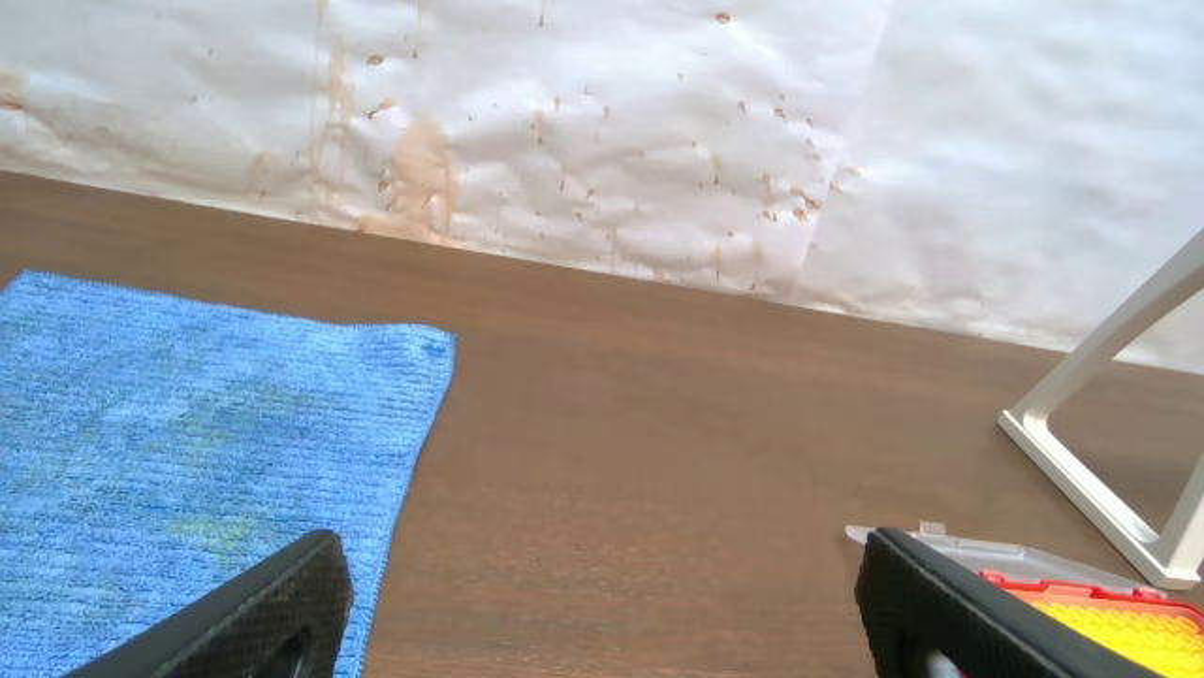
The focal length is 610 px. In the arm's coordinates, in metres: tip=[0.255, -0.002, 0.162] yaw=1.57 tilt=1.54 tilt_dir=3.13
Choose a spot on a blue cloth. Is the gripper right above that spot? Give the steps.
Blue cloth: at (215, 426)
Going straight down, the gripper lands: below the picture
Gap right in the picture ≈ -0.187 m
Gap up in the picture ≈ 0.187 m
Picture right, in the arm's axes = (cos(yaw), sin(yaw)) = (cos(1.57), sin(1.57)) = (0.001, 1.000)
Picture up, in the arm's axes = (-sin(yaw), cos(yaw)) = (-1.000, 0.001)
Move = gap right · picture right + gap up · picture up = -0.187 · (0.001, 1.000) + 0.187 · (-1.000, 0.001) = (-0.187, -0.187) m
Target = tip + move = (0.255, -0.002) + (-0.187, -0.187) = (0.068, -0.189) m
Distance to move = √((-0.187)² + (-0.187)²) = 0.264 m
Lined up (within 0.02 m)? 0.264 ≥ 0.02, so no
